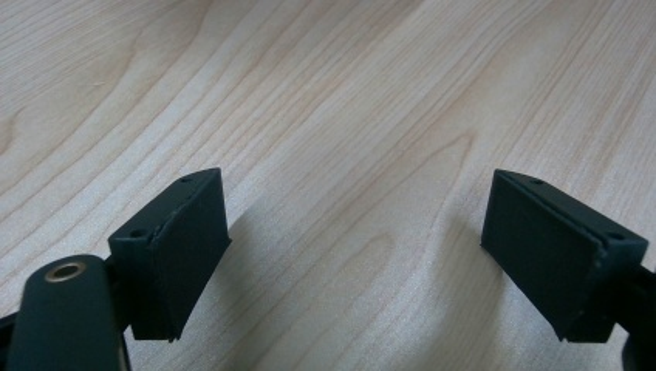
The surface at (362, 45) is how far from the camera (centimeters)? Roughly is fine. About 14 cm
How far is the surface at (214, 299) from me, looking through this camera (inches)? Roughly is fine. About 4 in
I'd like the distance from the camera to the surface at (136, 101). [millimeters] About 127 mm
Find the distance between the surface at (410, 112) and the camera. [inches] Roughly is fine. About 5 in
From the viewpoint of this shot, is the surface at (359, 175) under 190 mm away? Yes
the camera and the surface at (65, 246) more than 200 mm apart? No
